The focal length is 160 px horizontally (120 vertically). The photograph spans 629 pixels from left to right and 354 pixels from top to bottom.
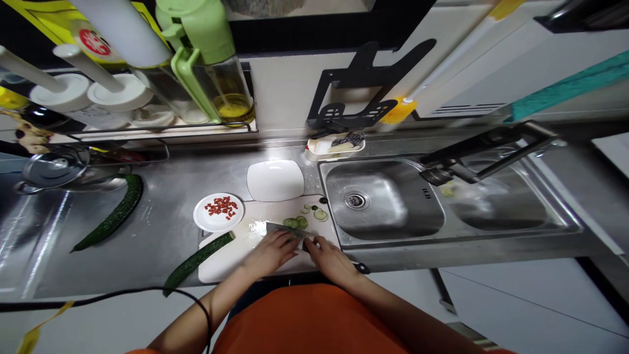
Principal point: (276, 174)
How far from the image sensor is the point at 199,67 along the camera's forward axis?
0.613 ft

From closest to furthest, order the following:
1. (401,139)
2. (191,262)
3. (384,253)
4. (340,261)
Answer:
(340,261) < (191,262) < (384,253) < (401,139)

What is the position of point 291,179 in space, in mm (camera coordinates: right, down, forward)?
(47, 22, 499)

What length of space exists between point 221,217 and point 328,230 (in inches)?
12.60

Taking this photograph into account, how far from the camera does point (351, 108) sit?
40.9cm

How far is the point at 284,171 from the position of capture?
1.665 ft

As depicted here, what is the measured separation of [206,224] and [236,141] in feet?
1.18

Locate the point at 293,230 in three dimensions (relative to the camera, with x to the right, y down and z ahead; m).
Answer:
(0.049, 0.218, 0.457)

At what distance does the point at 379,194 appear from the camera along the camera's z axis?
2.280 ft

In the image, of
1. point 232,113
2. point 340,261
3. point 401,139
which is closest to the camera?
point 232,113

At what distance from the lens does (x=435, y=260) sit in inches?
17.61

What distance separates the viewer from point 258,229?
45.5cm

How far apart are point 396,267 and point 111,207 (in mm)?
908

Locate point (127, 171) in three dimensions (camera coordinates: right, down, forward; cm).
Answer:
(-51.7, -1.2, 54.2)

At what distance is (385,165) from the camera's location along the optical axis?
662 mm

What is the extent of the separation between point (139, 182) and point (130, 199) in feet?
0.27

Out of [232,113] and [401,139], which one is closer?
[232,113]

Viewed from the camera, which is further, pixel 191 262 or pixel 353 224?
pixel 353 224

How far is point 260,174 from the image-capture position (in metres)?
0.51

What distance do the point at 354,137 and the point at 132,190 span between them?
74.0 centimetres

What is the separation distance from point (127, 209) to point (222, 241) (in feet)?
1.09

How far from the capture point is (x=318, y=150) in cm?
50.7
